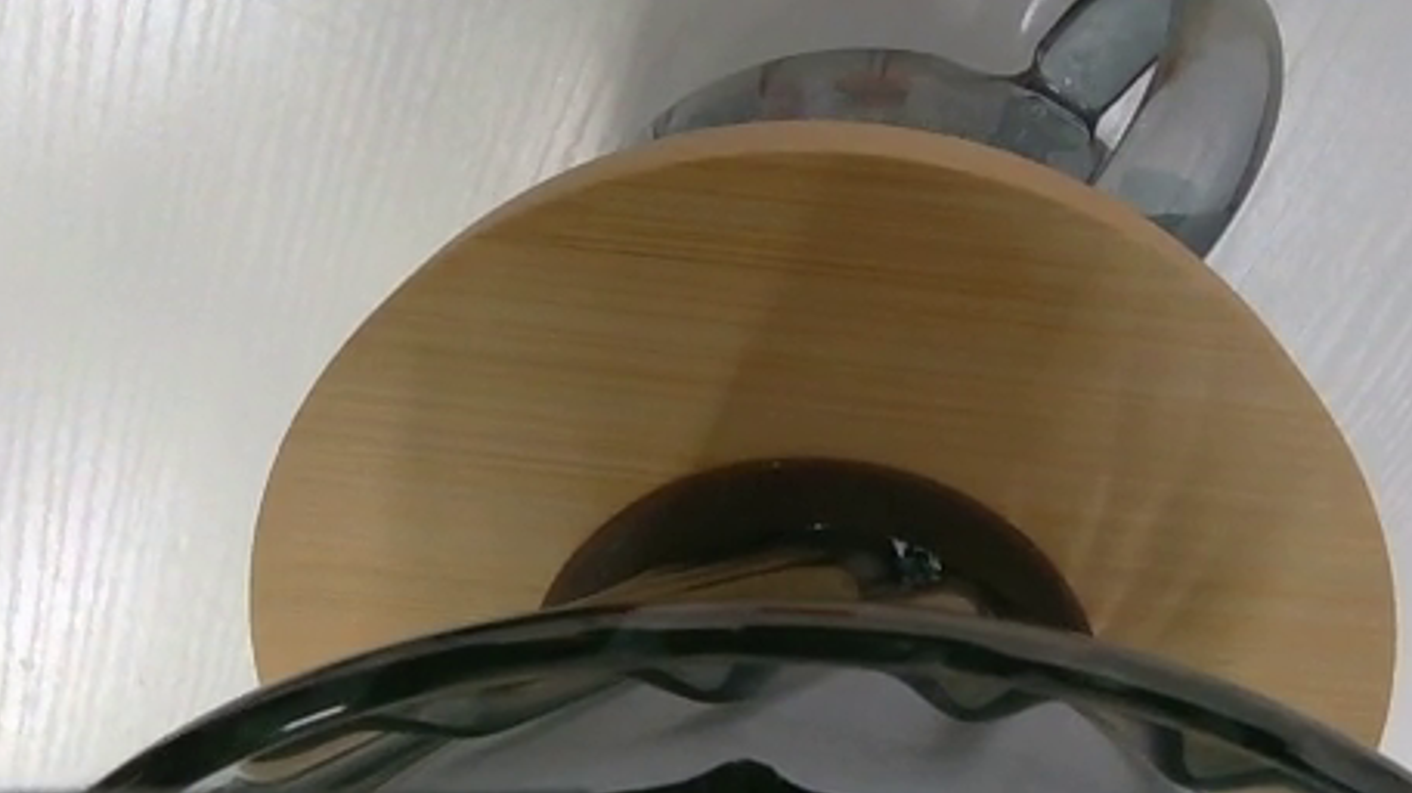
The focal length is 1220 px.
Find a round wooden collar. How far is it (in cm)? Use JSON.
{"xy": [908, 298], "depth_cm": 11.0}
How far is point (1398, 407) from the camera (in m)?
0.229
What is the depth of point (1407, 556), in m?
0.243
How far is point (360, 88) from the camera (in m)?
0.207
